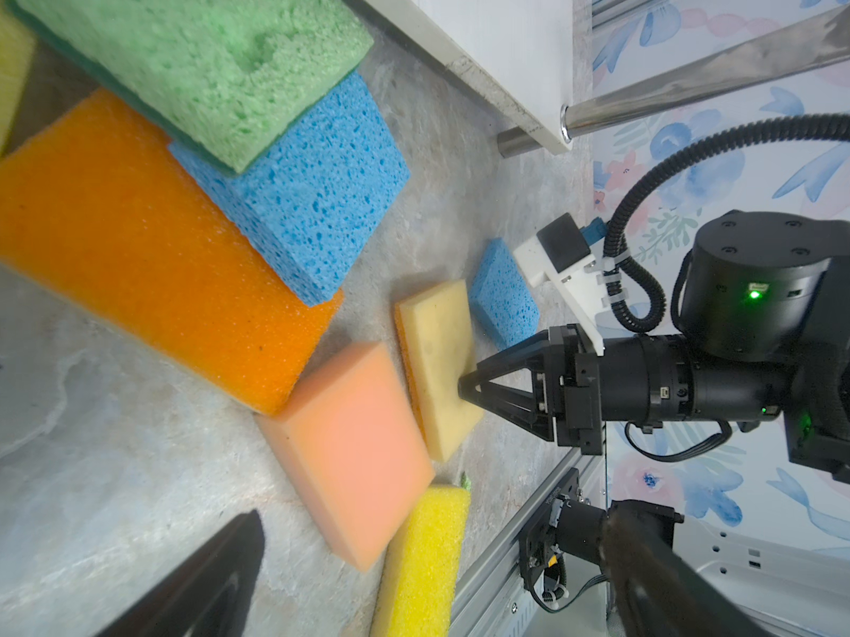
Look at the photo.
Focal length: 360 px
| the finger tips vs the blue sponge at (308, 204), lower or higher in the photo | Lower |
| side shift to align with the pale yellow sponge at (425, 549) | Left: 0.3cm |
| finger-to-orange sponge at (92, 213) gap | 14.1cm |
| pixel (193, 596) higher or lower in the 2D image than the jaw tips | Lower |
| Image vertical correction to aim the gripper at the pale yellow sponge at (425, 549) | Down |
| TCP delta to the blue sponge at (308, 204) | Left: 5.4cm, up: 6.2cm, forward: 10.5cm |
